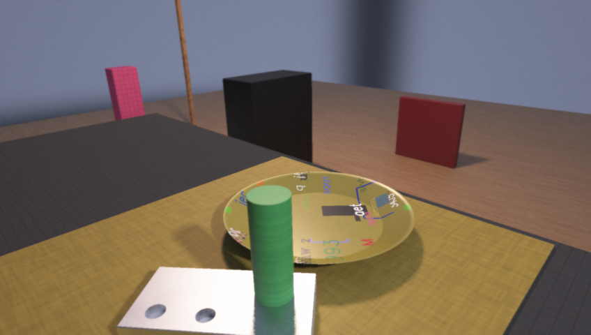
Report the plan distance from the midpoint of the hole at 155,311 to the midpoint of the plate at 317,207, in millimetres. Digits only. 160
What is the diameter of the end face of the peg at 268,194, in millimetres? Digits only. 25
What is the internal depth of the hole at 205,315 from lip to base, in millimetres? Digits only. 7
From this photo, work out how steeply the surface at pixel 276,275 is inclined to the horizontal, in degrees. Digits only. 90
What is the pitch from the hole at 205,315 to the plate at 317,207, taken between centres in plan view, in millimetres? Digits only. 146
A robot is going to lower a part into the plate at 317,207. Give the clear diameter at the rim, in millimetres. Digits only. 163
